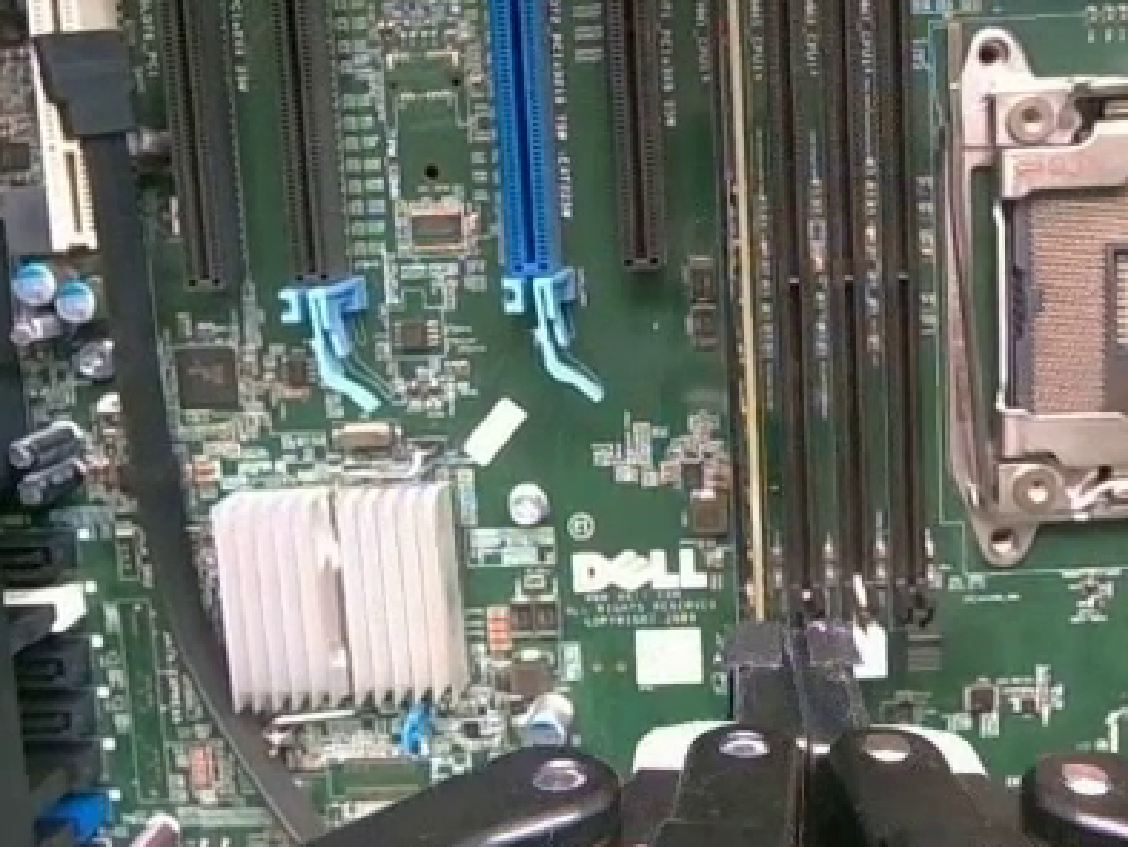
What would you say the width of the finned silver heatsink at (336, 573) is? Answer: 0.045 m
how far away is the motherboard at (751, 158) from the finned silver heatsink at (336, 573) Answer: 0.113 m
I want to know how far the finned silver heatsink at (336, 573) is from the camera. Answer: 0.217 m
